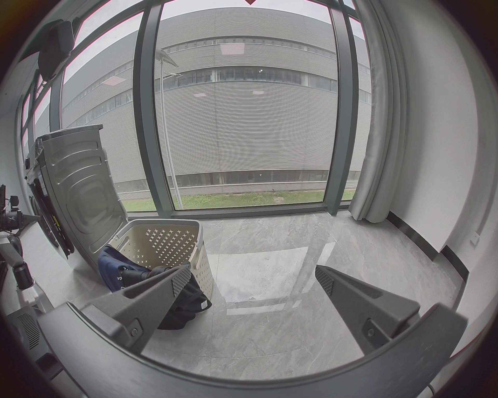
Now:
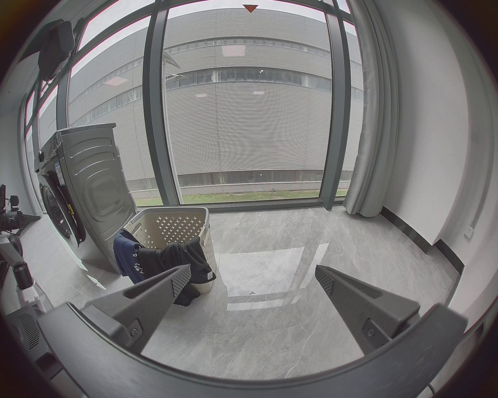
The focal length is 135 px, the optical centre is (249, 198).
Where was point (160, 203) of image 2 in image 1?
[153, 208]
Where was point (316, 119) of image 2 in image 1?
[319, 119]
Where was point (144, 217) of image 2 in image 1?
[131, 229]
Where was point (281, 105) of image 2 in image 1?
[283, 102]
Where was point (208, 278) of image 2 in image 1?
[203, 308]
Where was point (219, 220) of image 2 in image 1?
[217, 228]
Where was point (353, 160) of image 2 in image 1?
[360, 161]
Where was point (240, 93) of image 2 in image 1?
[239, 90]
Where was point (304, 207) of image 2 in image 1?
[307, 212]
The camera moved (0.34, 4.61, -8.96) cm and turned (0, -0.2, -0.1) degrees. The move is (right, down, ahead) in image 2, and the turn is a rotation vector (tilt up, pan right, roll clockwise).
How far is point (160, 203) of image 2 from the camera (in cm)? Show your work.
In image 1: (153, 208)
Lens distortion: too large to triangulate
Estimated depth ≈ 119.5 cm
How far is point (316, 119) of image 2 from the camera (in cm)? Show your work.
In image 1: (319, 119)
Lens distortion: too large to triangulate
Estimated depth ≈ 98.5 cm
